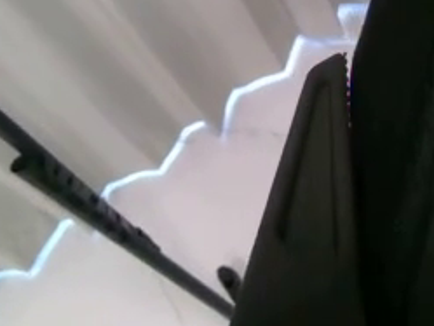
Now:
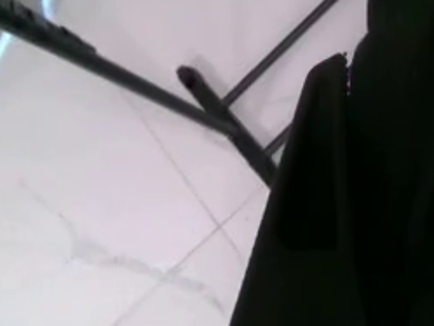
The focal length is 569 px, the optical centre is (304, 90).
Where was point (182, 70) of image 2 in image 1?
[222, 270]
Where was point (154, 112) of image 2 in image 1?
[191, 311]
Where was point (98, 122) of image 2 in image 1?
[136, 318]
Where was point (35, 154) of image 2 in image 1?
out of view
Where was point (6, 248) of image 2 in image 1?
out of view
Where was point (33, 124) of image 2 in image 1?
[73, 314]
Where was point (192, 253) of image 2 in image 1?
out of view
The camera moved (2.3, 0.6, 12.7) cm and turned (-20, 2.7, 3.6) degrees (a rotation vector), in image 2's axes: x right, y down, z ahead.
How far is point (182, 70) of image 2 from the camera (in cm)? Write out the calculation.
Same point in image 1: (222, 270)
Lens distortion: small
With the camera's turn undone = (222, 270) rotated by (20, -2.7, -3.6) degrees = (204, 72)
Shift in x = 204 - 182 = 22 px
Pixels from centre = 204 - 304 = -100 px
Depth = (focal length × move right - pixels from centre × move ahead) / shift = (569 × 2.3 - (-100) × 12.7) / 22 = (1308.7 - (-1270)) / 22 = 2578.7 / 22 = 117.2 cm
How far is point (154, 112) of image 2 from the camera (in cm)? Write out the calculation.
Same point in image 1: (191, 311)
Lens distortion: small
With the camera's turn undone = (191, 311) rotated by (20, -2.7, -3.6) degrees = (179, 110)
Shift in x = 179 - 154 = 25 px
Pixels from centre = 179 - 304 = -125 px
Depth = (focal length × move right - pixels from centre × move ahead) / shift = (569 × 2.3 - (-125) × 12.7) / 25 = (1308.7 - (-1587.5)) / 25 = 2896.2 / 25 = 115.8 cm
